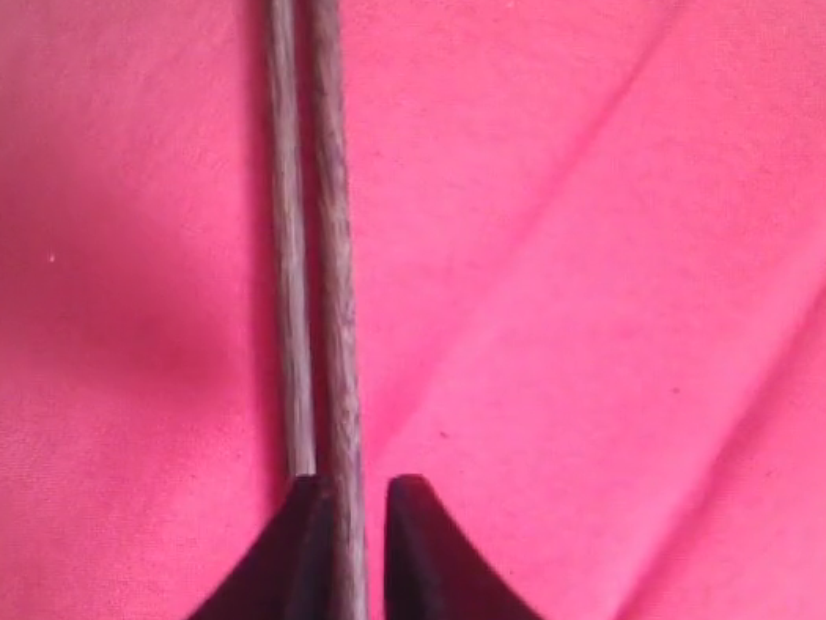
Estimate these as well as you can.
Operator: How far vertically does the red cloth near <608, 167> sit from the gripper's forward line, in the gripper's own frame?
Robot: Up by 4.8 cm
Operator: In this wrist-cam shot, is the red cloth near <608, 167> on the left or the right side of the fingers?
Robot: Right
Operator: Distance the end effector must still advance to come level with the red cloth near <608, 167>?
Robot: 4.3 cm
